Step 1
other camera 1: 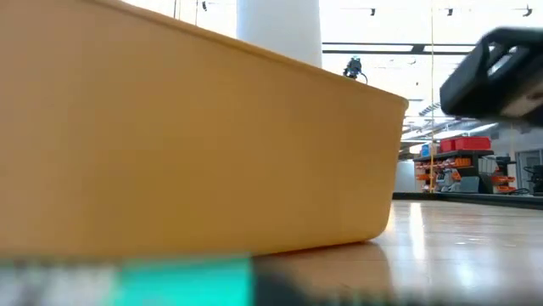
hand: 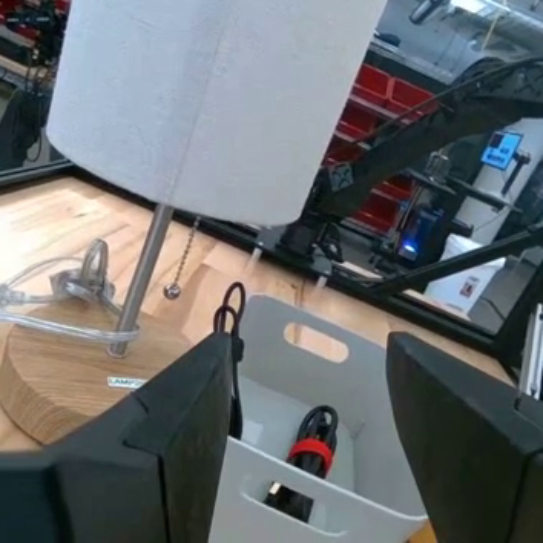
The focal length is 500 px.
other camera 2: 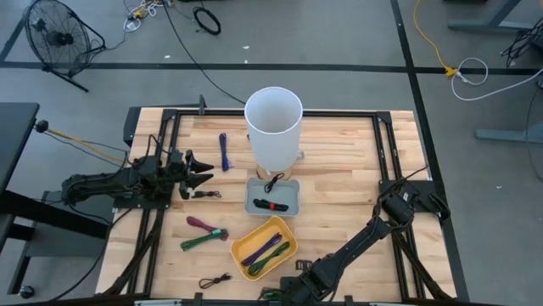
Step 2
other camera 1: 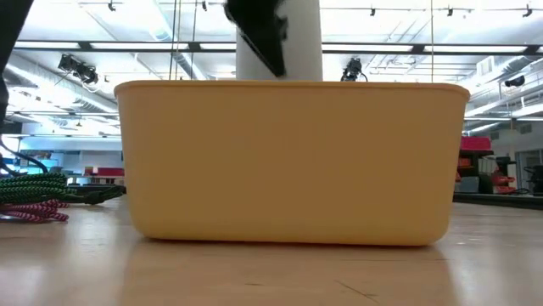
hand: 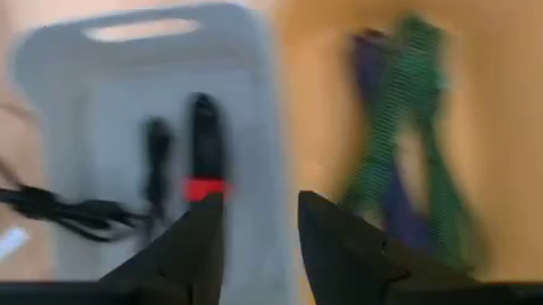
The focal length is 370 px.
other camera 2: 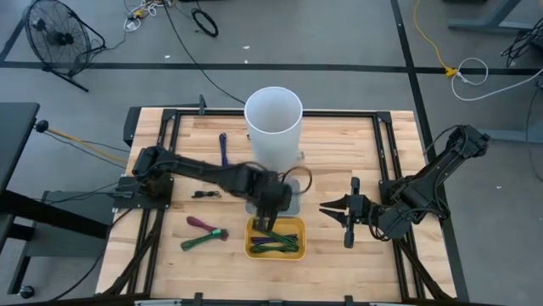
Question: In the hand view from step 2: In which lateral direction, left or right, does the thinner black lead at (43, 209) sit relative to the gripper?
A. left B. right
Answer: A.

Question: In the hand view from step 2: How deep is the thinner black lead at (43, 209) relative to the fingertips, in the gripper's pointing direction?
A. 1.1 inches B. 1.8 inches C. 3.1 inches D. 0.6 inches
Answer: C.

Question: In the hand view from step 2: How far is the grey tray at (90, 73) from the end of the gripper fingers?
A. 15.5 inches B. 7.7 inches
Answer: B.

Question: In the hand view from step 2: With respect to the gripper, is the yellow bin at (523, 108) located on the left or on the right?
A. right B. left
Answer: A.

